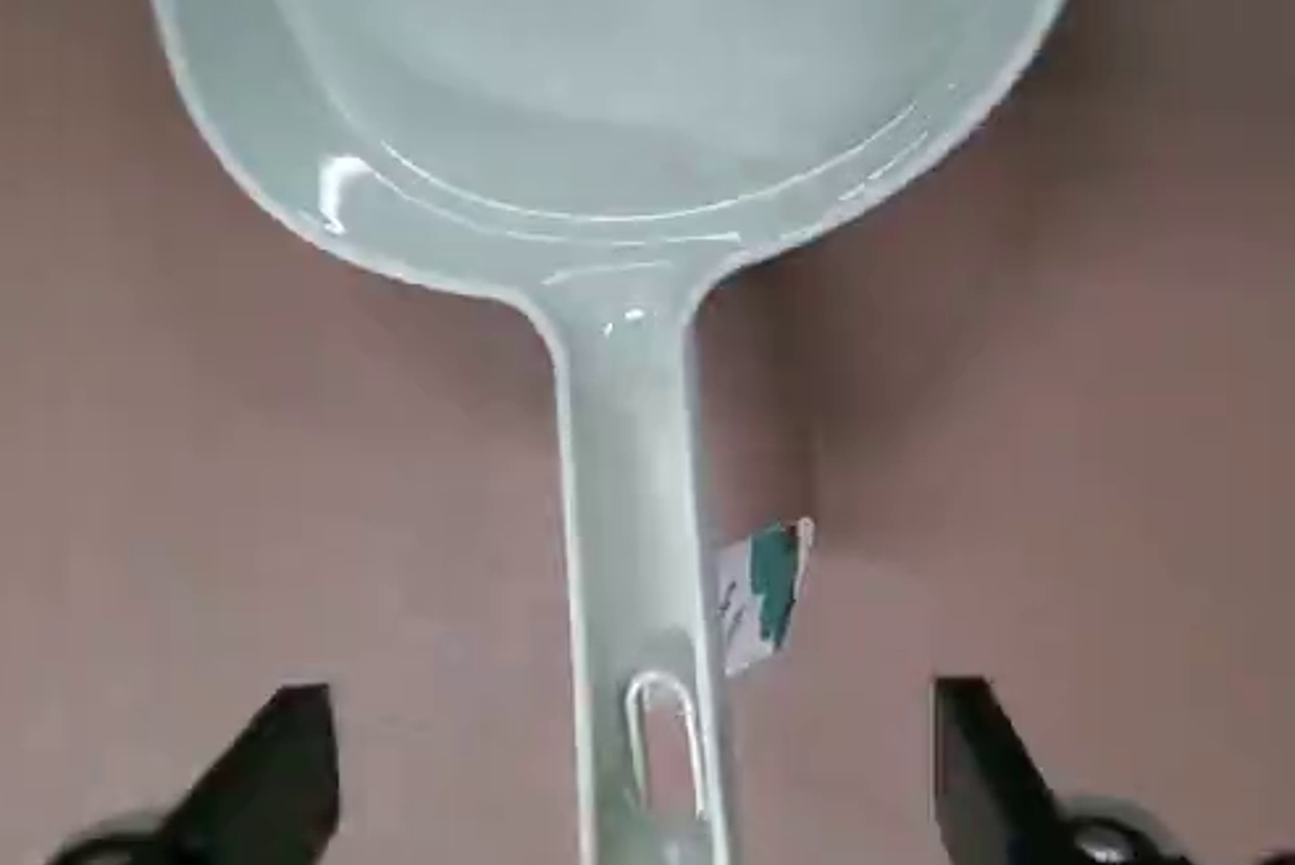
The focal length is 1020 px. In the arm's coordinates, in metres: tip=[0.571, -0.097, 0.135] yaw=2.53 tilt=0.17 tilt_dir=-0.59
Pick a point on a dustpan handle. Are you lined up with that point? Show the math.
Dustpan handle: pixel (639, 590)
Where the gripper would land: (704, 567)
Offset right in the image: about -0.013 m
Offset up in the image: about -0.004 m
Image right, in the arm's axes = (cos(yaw), sin(yaw)) = (cos(2.53), sin(2.53)) = (-0.819, 0.574)
Image up, in the arm's axes = (-sin(yaw), cos(yaw)) = (-0.574, -0.819)
Move = offset right * image right + offset up * image up = -0.013 * (-0.819, 0.574) + (-0.004) * (-0.574, -0.819) = (0.013, -0.004) m
New position = tip + move = (0.571, -0.097) + (0.013, -0.004) = (0.584, -0.101) m
Distance to move = sqrt(0.013^2 + (-0.004)^2) = 0.014 m
Lined up (within 0.02 m)? 0.014 < 0.02, so yes
